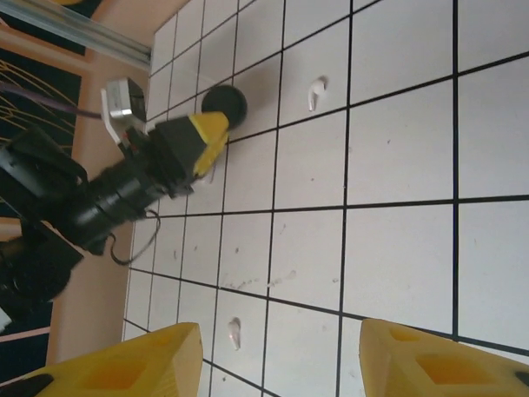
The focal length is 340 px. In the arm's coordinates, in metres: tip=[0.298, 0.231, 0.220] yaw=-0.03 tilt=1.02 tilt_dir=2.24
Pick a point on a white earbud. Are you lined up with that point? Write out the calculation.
White earbud: pixel (318, 86)
Spot straight below the gripper: (499, 311)
Gap right in the image ≈ -0.131 m
Gap up in the image ≈ 0.232 m
Image right, in the arm's axes = (cos(yaw), sin(yaw)) = (cos(-0.03), sin(-0.03)) = (1.000, -0.030)
Image up, in the arm's axes = (-sin(yaw), cos(yaw)) = (0.030, 1.000)
Move = gap right * image right + gap up * image up = -0.131 * (1.000, -0.030) + 0.232 * (0.030, 1.000) = (-0.124, 0.236) m
Goal = tip + move = (0.298, 0.231) + (-0.124, 0.236) = (0.174, 0.467) m
Length of the move = sqrt((-0.124)^2 + 0.236^2) = 0.267 m
Lined up (within 0.02 m)? 0.267 >= 0.02, so no
